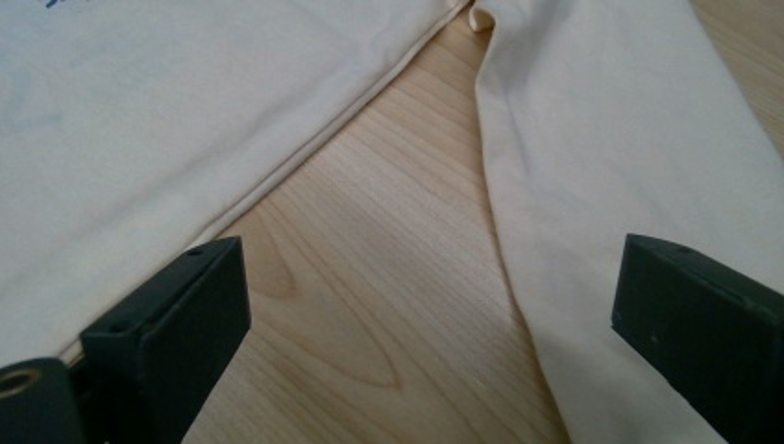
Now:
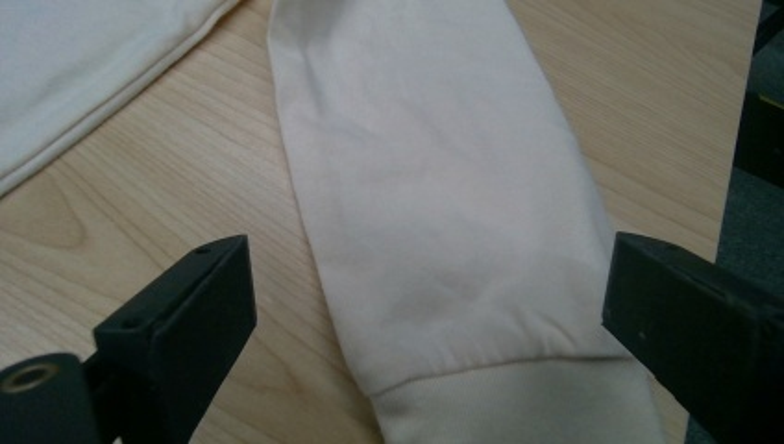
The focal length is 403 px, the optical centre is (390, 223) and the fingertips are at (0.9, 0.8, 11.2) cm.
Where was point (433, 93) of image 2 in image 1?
[643, 156]
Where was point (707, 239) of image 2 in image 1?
out of view
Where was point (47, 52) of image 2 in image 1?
[257, 84]
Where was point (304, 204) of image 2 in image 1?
[516, 278]
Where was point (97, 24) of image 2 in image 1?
[303, 57]
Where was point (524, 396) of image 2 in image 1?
out of view
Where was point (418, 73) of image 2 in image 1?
[625, 131]
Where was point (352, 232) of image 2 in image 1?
[568, 316]
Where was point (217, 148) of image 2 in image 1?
[417, 201]
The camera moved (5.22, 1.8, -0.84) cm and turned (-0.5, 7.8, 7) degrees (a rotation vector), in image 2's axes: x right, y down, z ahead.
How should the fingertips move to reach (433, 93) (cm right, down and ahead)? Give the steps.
Same point in image 1: (643, 156)
Lens distortion: small
With the camera's turn undone = (643, 156) rotated by (0.5, -7.8, -7) degrees = (563, 132)
Shift in x = 563 − 433 = 130 px
Pixels from centre = 563 − 390 = 173 px
Depth = (focal length × move right − pixels from centre × move ahead) / shift = (403 × 5.22 − 173 × (-0.84)) / 130 = (2103.66 − (-145.32)) / 130 = 2248.98 / 130 = 17.3 cm
Right of the camera = (x − centre x) × depth / focal length = (433 − 390) × 17.3 / 403 = 1.8 cm
Down from the camera = (y − centre y) × depth / focal length = (93 − 223) × 17.3 / 403 = -5.6 cm
Offset = (right, down, depth) − fingertips = (1.8, -5.6, 17.3) − (0.9, 0.8, 11.2) = (0.9, -6.4, 6.1) cm
Would the fingertips close on that exact spot? no
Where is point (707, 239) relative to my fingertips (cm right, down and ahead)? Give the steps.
Same point in image 1: out of view, so can't triangulate
Depth ≈ 15.5 cm
Right of the camera = (x − centre x) × depth / focal length = (707 − 390) × 15.5 / 403 = 12.2 cm
Down from the camera = (y − centre y) × depth / focal length = (239 − 223) × 15.5 / 403 = 0.6 cm
Offset = (right, down, depth) − fingertips = (12.2, 0.6, 15.5) − (0.9, 0.8, 11.2) = (11.3, -0.2, 4.3) cm
Would the fingertips close on that exact spot? no
